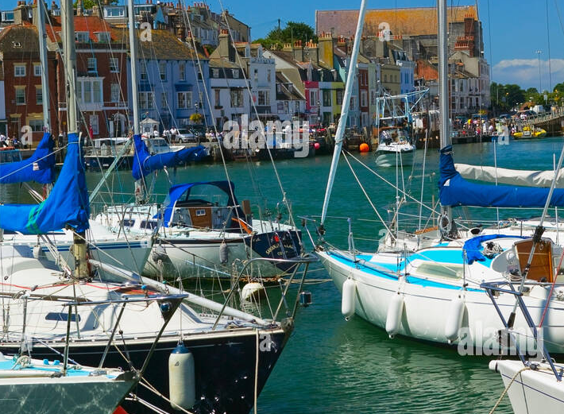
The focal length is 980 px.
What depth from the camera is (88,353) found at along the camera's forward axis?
12.5m

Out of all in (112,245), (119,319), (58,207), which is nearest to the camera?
(119,319)

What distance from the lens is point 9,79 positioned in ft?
230

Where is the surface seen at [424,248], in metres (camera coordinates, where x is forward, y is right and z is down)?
(19.05, 2.76, 0.80)

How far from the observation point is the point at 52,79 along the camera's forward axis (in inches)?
2635

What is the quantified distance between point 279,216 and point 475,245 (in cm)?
826

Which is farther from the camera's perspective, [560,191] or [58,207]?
[560,191]

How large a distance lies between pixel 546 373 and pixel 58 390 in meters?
5.07

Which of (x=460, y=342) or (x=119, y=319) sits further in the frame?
(x=460, y=342)

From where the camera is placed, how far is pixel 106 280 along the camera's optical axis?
15639 mm

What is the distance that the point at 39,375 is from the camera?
34.8 feet

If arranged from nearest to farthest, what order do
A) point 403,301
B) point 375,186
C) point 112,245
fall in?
1. point 403,301
2. point 112,245
3. point 375,186

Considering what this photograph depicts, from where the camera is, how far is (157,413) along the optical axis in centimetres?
1263

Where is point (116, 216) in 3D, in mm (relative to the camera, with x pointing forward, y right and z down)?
(25379, -4298, 246)

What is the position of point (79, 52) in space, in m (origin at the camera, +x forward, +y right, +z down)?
(68.63, -14.27, -10.88)

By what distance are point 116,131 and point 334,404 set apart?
190 ft

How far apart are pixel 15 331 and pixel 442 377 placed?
22.6 feet

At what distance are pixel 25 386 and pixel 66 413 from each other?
21.2 inches

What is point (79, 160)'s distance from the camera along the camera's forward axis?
47.2 ft

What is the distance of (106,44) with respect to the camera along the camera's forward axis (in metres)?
70.4

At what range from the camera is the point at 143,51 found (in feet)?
228

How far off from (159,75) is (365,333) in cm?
5564
